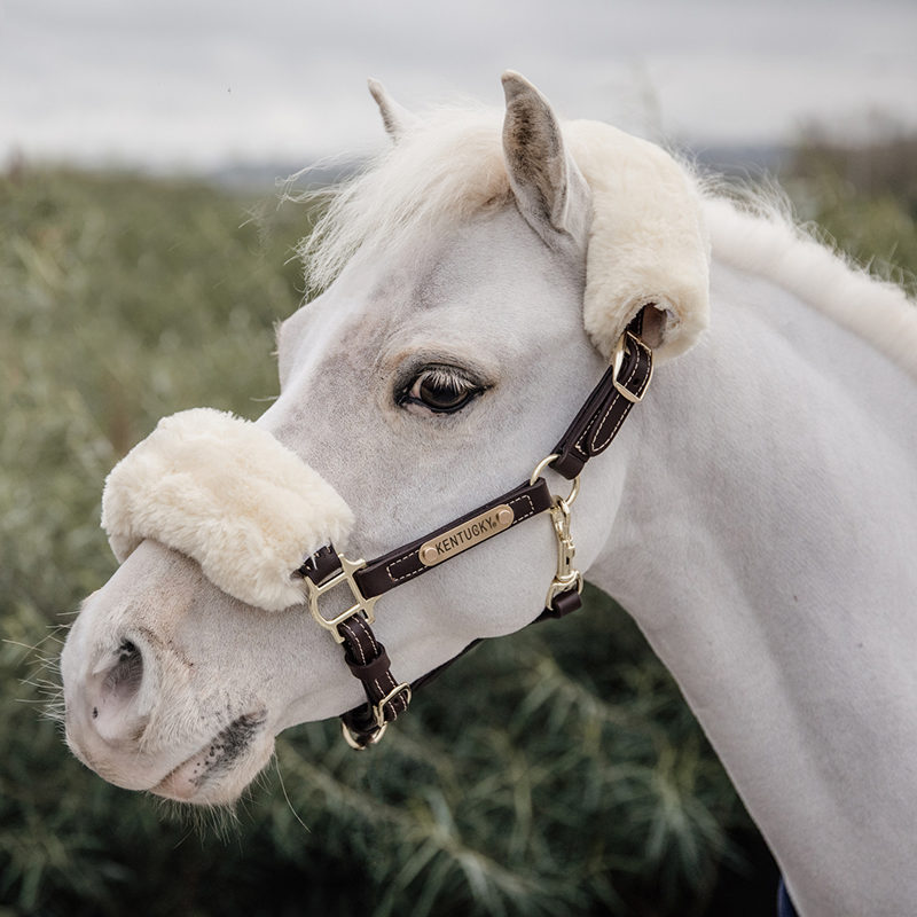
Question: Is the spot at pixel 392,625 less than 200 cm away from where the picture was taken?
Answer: yes

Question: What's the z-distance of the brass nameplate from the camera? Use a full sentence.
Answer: The range from the camera to the brass nameplate is 76.7 cm.

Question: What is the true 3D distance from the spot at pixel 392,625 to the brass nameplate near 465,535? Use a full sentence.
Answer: The straight-line distance between the spot at pixel 392,625 and the brass nameplate near 465,535 is 7.0 cm.

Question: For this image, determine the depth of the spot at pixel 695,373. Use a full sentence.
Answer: From the viewpoint of this photo, the spot at pixel 695,373 is 81.7 cm away.

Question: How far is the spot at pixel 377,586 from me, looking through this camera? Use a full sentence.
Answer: The camera sees the spot at pixel 377,586 at a depth of 76.2 cm.

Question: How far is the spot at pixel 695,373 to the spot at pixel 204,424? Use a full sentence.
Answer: From the spot at pixel 695,373 to the spot at pixel 204,424 it is 29.4 cm.

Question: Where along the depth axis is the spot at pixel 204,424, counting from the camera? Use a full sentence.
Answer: The camera is separated from the spot at pixel 204,424 by 77.0 cm.

